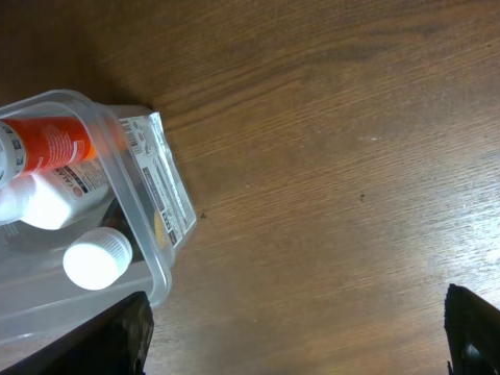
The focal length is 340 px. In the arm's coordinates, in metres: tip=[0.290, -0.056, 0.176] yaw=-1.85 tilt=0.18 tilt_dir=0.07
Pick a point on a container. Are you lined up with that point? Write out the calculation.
Container: pixel (18, 297)
Where the gripper would land: (299, 170)
Error right in the image ≈ -0.247 m
Error up in the image ≈ -0.115 m
Image right, in the arm's axes = (cos(yaw), sin(yaw)) = (cos(-1.85), sin(-1.85)) = (-0.276, -0.961)
Image up, in the arm's axes = (-sin(yaw), cos(yaw)) = (0.961, -0.276)
Move = error right × image right + error up × image up = -0.247 × (-0.276, -0.961) + (-0.115) × (0.961, -0.276) = (-0.042, 0.269) m
New position = tip + move = (0.290, -0.056) + (-0.042, 0.269) = (0.248, 0.213) m
Distance to move = √((-0.042)² + 0.269²) = 0.272 m
Lined up (within 0.02 m)? 0.272 ≥ 0.02, so no
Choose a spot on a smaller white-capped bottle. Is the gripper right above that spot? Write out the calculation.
Smaller white-capped bottle: pixel (50, 198)
Where the gripper would land: (299, 170)
Error right in the image ≈ -0.133 m
Error up in the image ≈ 0.004 m
Image right, in the arm's axes = (cos(yaw), sin(yaw)) = (cos(-1.85), sin(-1.85)) = (-0.276, -0.961)
Image up, in the arm's axes = (-sin(yaw), cos(yaw)) = (0.961, -0.276)
Move = error right × image right + error up × image up = -0.133 × (-0.276, -0.961) + 0.004 × (0.961, -0.276) = (0.041, 0.127) m
New position = tip + move = (0.290, -0.056) + (0.041, 0.127) = (0.331, 0.071) m
Distance to move = √(0.041² + 0.127²) = 0.133 m
Lined up (within 0.02 m)? 0.133 ≥ 0.02, so no
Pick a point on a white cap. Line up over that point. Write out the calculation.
White cap: pixel (98, 254)
Where the gripper would land: (299, 170)
Error right in the image ≈ -0.103 m
Error up in the image ≈ -0.022 m
Image right, in the arm's axes = (cos(yaw), sin(yaw)) = (cos(-1.85), sin(-1.85)) = (-0.276, -0.961)
Image up, in the arm's axes = (-sin(yaw), cos(yaw)) = (0.961, -0.276)
Move = error right × image right + error up × image up = -0.103 × (-0.276, -0.961) + (-0.022) × (0.961, -0.276) = (0.007, 0.105) m
New position = tip + move = (0.290, -0.056) + (0.007, 0.105) = (0.297, 0.049) m
Distance to move = √(0.007² + 0.105²) = 0.105 m
Lined up before moving (within 0.02 m)? 0.105 ≥ 0.02, so no
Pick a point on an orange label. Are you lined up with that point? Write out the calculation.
Orange label: pixel (54, 135)
Where the gripper would land: (299, 170)
Error right in the image ≈ -0.121 m
Error up in the image ≈ 0.039 m
Image right, in the arm's axes = (cos(yaw), sin(yaw)) = (cos(-1.85), sin(-1.85)) = (-0.276, -0.961)
Image up, in the arm's axes = (-sin(yaw), cos(yaw)) = (0.961, -0.276)
Move = error right × image right + error up × image up = -0.121 × (-0.276, -0.961) + 0.039 × (0.961, -0.276) = (0.071, 0.106) m
New position = tip + move = (0.290, -0.056) + (0.071, 0.106) = (0.361, 0.050) m
Distance to move = √(0.071² + 0.106²) = 0.128 m
Lined up (within 0.02 m)? 0.128 ≥ 0.02, so no
